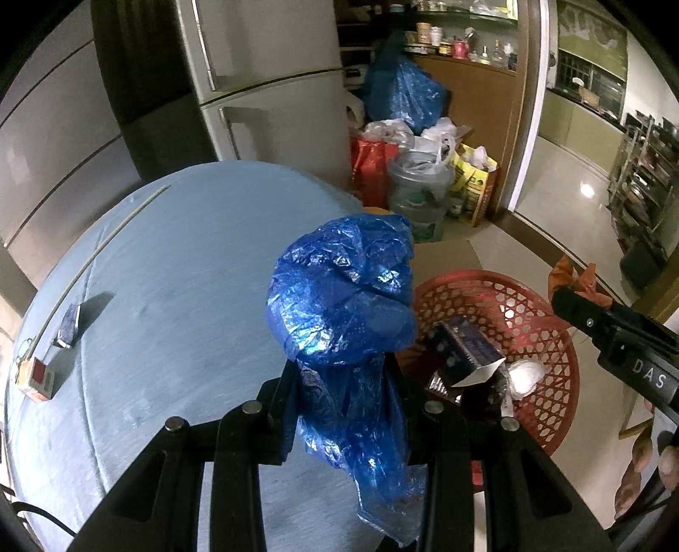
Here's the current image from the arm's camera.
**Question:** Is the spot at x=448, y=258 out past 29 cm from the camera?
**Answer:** yes

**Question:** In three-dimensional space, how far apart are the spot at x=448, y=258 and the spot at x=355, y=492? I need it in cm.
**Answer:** 43.9 cm

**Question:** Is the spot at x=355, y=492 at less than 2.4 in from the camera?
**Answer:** no

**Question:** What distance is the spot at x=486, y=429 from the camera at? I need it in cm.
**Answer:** 6.7 cm

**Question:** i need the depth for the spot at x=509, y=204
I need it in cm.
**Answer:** 118.6 cm

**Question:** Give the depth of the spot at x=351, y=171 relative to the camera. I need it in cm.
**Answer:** 102.7 cm

